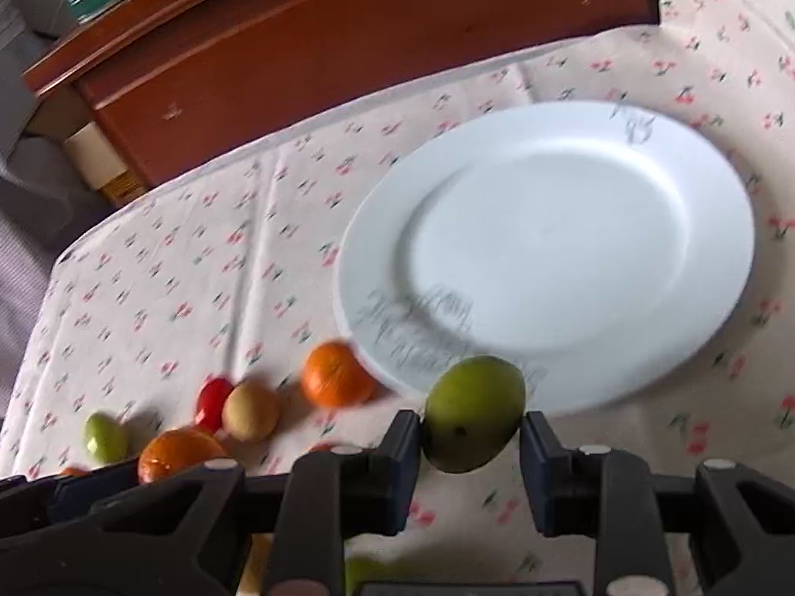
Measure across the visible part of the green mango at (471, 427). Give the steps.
True size ≈ 3.1 cm
Edges: (465, 473), (482, 355)
Size in pixels = √((482 - 465)² + (473 - 355)²) = 119 px
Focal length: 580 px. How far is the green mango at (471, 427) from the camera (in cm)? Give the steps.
Distance = focal length · true size / size in pixels = 580 · 3.1 / 119 = 15.1 cm
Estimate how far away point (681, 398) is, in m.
0.213
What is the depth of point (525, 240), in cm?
28.4
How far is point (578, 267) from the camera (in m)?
0.263
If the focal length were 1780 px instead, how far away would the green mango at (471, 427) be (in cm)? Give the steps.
Distance = focal length · true size / size in pixels = 1780 · 3.1 / 119 = 46.4 cm
